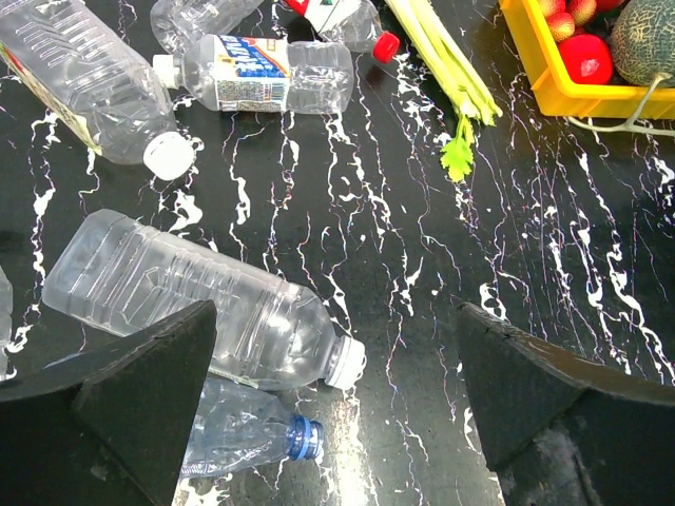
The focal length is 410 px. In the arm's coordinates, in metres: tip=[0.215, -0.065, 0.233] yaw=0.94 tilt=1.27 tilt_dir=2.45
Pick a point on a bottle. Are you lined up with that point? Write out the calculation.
Bottle: pixel (74, 62)
Spot straight below the gripper: (293, 366)
Error right in the image ≈ -0.200 m
Error up in the image ≈ 0.243 m
Image right, in the arm's axes = (cos(yaw), sin(yaw)) = (cos(0.94), sin(0.94)) = (0.590, 0.808)
Image up, in the arm's axes = (-sin(yaw), cos(yaw)) = (-0.808, 0.590)
Move = error right × image right + error up × image up = -0.200 × (0.590, 0.808) + 0.243 × (-0.808, 0.590) = (-0.314, -0.018) m
New position = tip + move = (0.215, -0.065) + (-0.314, -0.018) = (-0.099, -0.083) m
Distance to move = √((-0.314)² + (-0.018)²) = 0.315 m
Lined up (within 0.02 m)? 0.315 ≥ 0.02, so no
